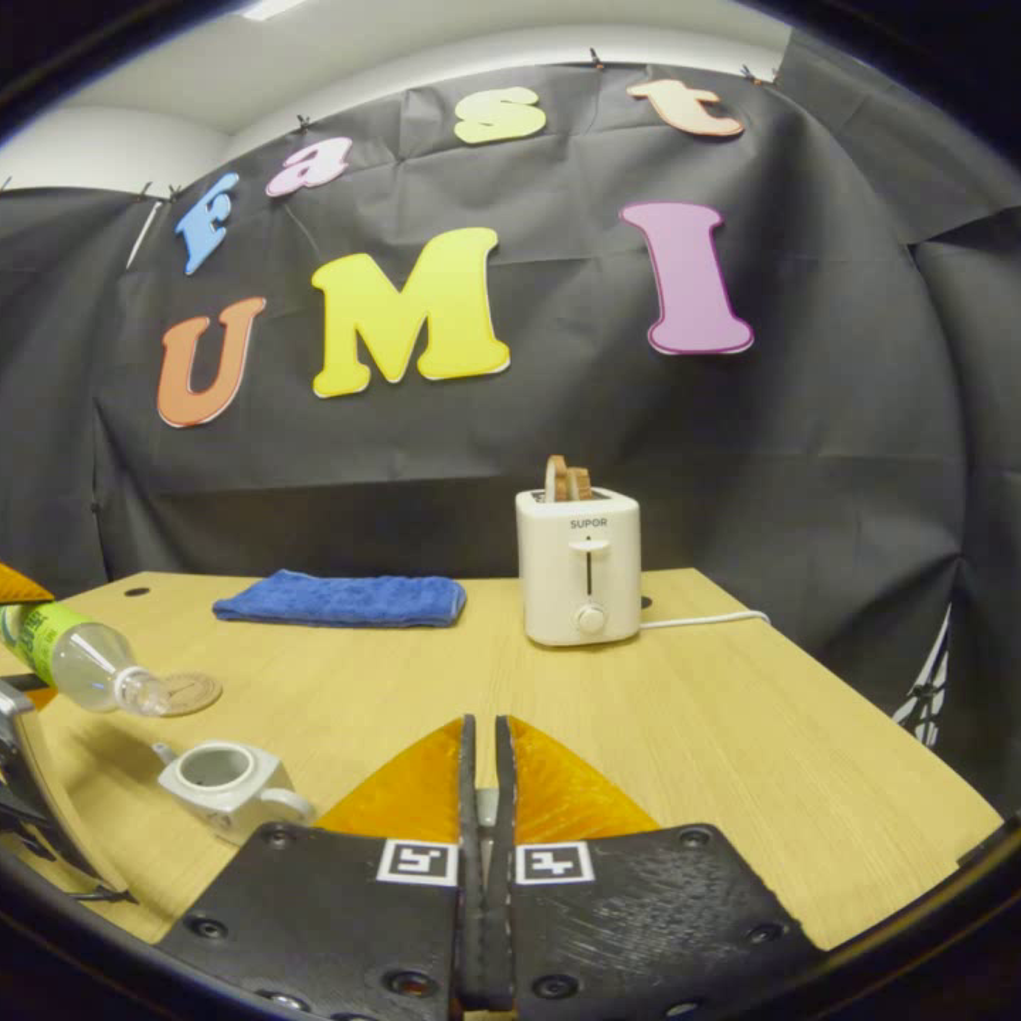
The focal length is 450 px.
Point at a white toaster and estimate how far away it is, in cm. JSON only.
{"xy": [575, 533], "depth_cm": 42.9}
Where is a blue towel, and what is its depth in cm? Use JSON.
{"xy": [297, 597], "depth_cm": 59.0}
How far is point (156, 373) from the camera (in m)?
0.799
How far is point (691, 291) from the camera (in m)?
0.522
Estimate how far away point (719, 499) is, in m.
0.611
